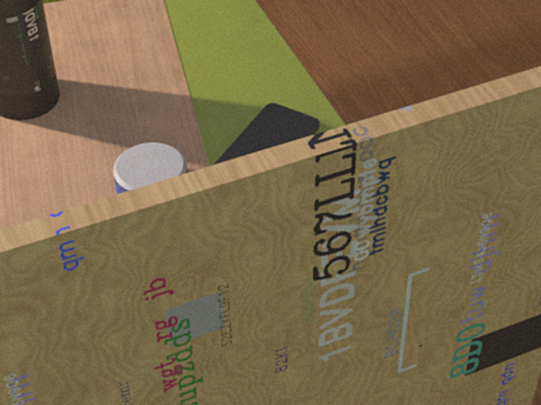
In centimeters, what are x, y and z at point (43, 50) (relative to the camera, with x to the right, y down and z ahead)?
(-27.4, -18.4, 138.7)

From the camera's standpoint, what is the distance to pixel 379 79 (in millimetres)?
2502

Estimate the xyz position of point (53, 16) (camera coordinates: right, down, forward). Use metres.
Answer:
(-0.299, -0.257, 1.586)

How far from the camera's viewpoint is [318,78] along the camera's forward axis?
8.229ft

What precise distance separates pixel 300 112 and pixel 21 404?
2.194 feet

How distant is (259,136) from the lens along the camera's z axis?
4.580 feet

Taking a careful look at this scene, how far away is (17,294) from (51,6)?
0.906 m

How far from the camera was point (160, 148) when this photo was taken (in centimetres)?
134.4

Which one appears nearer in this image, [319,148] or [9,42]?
[319,148]

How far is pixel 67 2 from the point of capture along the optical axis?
1.609 meters

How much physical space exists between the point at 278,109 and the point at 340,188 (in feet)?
1.991

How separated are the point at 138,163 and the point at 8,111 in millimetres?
210

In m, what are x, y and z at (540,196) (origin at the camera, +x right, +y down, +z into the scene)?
(0.222, -0.005, 0.945)

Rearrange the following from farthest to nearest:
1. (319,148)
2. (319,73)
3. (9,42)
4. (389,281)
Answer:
(319,73) → (9,42) → (389,281) → (319,148)

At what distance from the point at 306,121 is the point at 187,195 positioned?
654 millimetres

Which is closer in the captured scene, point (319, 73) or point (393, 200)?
point (393, 200)

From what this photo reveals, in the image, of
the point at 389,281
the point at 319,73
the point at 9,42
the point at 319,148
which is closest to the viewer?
the point at 319,148

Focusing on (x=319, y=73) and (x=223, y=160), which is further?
(x=319, y=73)

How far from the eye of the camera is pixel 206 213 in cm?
79.5

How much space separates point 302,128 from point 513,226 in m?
0.488

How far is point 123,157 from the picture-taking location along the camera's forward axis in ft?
4.375

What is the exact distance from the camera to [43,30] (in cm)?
137.5

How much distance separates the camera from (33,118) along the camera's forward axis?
56.53 inches
